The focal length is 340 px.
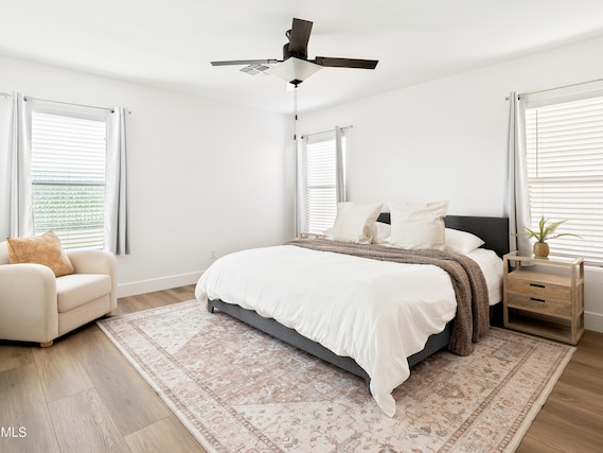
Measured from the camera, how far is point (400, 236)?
355 cm

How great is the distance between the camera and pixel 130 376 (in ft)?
7.43

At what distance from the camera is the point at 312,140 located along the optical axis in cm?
552

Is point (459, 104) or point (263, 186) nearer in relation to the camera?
point (459, 104)

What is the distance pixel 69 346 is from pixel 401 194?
3.96 meters

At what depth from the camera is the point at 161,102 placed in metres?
4.31

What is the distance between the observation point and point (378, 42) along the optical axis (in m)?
3.07

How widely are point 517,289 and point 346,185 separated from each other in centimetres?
267

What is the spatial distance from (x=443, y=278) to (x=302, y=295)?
1063 mm

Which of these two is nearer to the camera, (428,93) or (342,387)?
(342,387)

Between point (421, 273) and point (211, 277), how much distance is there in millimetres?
1932

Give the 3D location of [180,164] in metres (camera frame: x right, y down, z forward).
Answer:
(-1.65, -0.84, 4.53)

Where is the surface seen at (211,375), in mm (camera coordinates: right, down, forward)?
(-621, 1018, 2289)

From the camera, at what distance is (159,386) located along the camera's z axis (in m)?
2.12

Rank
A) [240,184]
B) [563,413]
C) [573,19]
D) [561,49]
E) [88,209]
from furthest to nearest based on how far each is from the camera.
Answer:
1. [240,184]
2. [88,209]
3. [561,49]
4. [573,19]
5. [563,413]

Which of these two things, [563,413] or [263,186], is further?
[263,186]

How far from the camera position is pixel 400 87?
438 cm

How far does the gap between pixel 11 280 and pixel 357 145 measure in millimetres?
4230

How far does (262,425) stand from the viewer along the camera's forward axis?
1784mm

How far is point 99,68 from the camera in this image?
141 inches

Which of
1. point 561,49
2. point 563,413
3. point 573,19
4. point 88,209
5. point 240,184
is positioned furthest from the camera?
point 240,184

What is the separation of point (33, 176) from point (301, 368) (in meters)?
3.36

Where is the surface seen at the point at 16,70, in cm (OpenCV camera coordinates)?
(-287, -157, 328)
